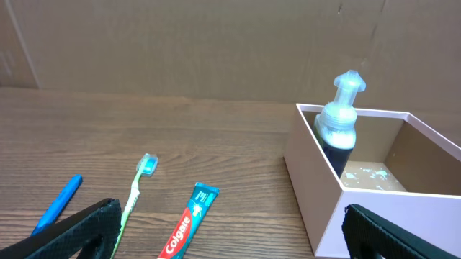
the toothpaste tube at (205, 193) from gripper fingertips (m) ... 0.228
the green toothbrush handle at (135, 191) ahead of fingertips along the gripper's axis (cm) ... 17.1
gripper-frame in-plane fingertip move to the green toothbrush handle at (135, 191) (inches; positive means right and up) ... -5.0, -5.4
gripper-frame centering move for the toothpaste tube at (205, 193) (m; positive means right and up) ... -0.034, -0.143
